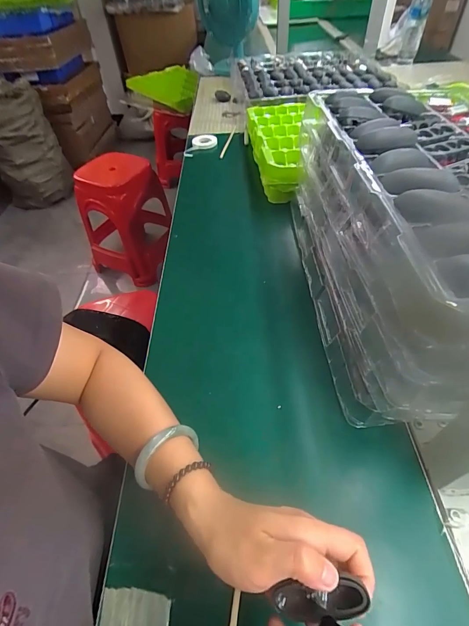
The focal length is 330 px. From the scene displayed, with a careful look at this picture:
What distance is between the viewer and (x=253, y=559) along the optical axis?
0.21m

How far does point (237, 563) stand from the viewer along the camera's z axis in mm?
215

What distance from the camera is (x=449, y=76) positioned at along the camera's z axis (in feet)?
3.29

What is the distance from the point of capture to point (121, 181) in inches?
58.18

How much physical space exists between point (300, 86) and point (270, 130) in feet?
0.99

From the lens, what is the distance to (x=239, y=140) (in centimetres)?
87.9

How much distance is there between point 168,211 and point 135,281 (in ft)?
1.40

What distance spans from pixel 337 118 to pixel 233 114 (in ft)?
2.37

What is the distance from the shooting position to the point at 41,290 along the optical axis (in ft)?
0.95

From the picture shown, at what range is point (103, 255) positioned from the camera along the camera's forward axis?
1.60 meters

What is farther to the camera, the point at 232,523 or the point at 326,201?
the point at 326,201

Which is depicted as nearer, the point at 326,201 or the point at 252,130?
the point at 326,201

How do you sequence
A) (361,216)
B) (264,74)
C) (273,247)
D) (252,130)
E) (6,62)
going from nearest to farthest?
(361,216) < (273,247) < (252,130) < (264,74) < (6,62)

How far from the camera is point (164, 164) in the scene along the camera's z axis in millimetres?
2213

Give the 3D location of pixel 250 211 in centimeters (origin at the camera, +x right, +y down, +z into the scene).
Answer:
(3.3, -21.0, 68.4)

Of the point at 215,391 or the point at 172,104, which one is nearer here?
the point at 215,391

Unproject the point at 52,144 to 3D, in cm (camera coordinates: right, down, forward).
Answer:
(-113.7, -105.2, 207.0)

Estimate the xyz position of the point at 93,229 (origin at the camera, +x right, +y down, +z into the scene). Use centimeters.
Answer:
(-69.3, -40.8, 162.5)

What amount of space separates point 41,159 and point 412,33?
6.546 feet

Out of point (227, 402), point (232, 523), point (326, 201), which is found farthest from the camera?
point (227, 402)

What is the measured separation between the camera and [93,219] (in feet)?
5.18

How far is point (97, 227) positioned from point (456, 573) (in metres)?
1.71

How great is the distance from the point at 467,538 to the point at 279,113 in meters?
0.90
